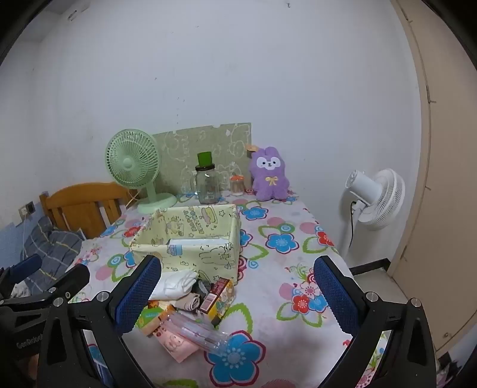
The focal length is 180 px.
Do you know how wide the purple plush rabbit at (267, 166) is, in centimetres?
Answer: about 11.8 centimetres
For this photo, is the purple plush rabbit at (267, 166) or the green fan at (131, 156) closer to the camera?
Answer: the green fan
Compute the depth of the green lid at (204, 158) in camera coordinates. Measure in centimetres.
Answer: about 61.5 centimetres
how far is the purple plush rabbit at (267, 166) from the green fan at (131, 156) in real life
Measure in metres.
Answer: about 0.472 metres
